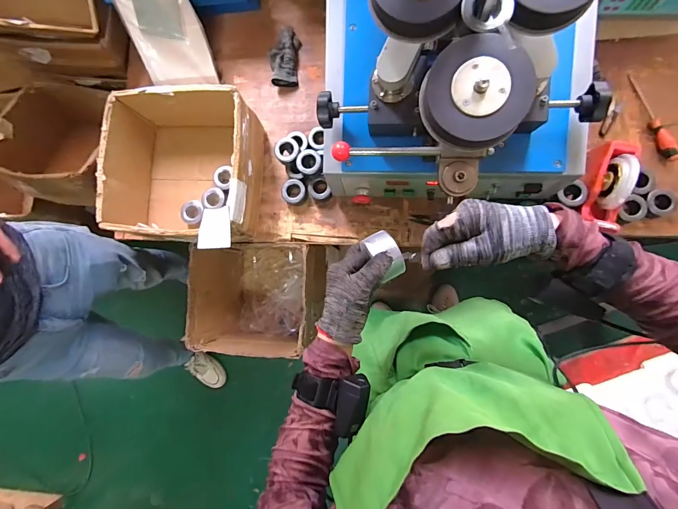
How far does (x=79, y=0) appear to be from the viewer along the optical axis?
2.855ft

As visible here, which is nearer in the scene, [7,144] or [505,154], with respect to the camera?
[505,154]

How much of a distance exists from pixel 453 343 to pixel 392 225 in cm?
40.5

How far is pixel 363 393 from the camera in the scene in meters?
0.385

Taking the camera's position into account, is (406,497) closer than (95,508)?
Yes

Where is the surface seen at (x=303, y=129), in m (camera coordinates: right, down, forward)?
(-0.095, -0.336, 0.909)

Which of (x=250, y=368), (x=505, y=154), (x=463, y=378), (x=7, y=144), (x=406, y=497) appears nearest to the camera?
(x=406, y=497)

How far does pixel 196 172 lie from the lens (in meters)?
0.914

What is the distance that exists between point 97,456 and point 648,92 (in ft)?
8.360

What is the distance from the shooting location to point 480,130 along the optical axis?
436 mm

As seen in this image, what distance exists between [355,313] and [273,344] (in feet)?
2.096

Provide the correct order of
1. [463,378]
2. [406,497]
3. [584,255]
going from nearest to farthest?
1. [406,497]
2. [584,255]
3. [463,378]

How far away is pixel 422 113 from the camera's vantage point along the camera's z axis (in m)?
0.473

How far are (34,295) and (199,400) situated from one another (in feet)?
3.787

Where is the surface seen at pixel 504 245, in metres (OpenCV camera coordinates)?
(0.163, -0.009, 0.333)

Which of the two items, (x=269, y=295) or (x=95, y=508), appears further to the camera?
(x=95, y=508)

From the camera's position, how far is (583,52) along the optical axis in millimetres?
614

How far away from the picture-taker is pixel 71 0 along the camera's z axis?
2.835ft

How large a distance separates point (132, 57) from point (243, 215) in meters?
0.593

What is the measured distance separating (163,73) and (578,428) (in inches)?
42.69

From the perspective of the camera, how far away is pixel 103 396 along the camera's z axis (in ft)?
5.556

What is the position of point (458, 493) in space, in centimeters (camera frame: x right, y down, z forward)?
(8.7, 17.4, 24.7)

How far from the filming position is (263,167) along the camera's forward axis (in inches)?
34.96
